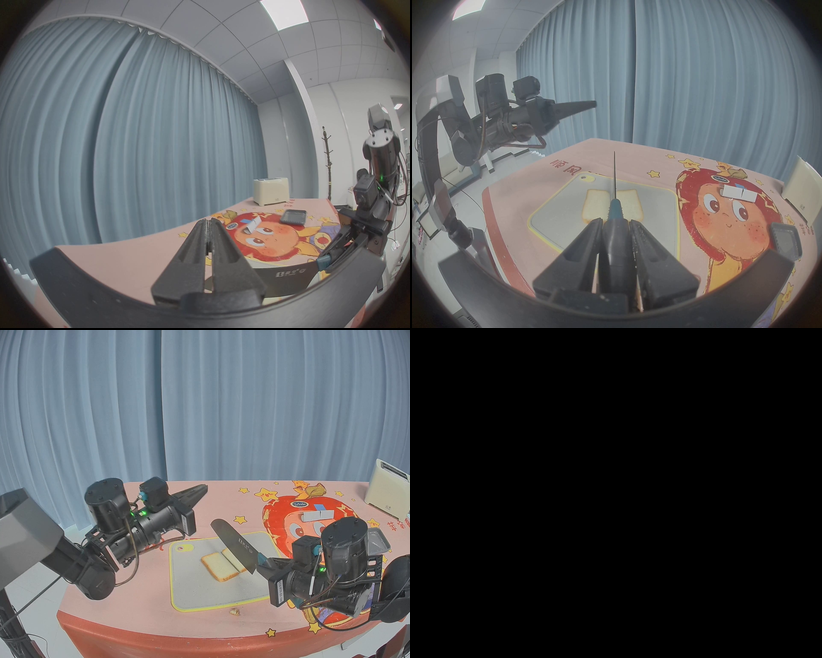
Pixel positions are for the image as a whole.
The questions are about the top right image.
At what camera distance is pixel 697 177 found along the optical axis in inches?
11.10

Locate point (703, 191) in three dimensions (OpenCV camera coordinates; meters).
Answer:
(0.214, 0.068, 0.228)

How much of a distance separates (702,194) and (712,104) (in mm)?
802

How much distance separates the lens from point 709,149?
2.428ft

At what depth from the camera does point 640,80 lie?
2.453 ft

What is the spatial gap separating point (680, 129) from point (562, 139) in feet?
5.179

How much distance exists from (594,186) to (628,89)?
918 millimetres

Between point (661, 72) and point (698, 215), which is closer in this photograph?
point (698, 215)

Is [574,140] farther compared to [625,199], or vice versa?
[574,140]

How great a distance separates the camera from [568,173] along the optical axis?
0.307 m

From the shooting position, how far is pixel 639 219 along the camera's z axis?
0.168 metres

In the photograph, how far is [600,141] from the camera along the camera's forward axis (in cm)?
56.5

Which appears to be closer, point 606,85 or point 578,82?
point 606,85

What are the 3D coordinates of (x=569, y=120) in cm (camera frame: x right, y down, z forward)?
(-63.9, -58.8, 136.9)

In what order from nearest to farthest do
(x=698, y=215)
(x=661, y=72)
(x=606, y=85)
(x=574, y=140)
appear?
(x=698, y=215) → (x=661, y=72) → (x=606, y=85) → (x=574, y=140)

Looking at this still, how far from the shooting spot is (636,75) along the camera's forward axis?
2.396 ft

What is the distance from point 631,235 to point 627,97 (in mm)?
1026

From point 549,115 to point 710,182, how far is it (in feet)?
1.338

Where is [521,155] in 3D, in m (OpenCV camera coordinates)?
(-2.552, -0.245, 2.382)

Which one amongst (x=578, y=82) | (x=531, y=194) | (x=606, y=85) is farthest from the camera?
(x=578, y=82)

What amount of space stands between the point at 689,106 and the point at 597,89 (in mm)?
883

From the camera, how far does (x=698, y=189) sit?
235mm

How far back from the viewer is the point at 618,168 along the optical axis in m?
0.328
